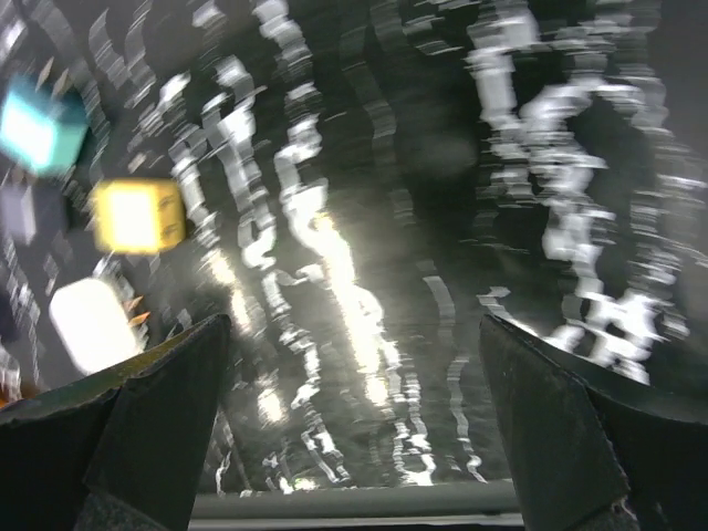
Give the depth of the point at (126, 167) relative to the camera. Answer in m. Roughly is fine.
approximately 0.29 metres
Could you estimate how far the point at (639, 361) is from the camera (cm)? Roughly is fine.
approximately 23 centimetres
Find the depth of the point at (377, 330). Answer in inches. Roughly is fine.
approximately 11 inches
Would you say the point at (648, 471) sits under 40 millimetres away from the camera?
no
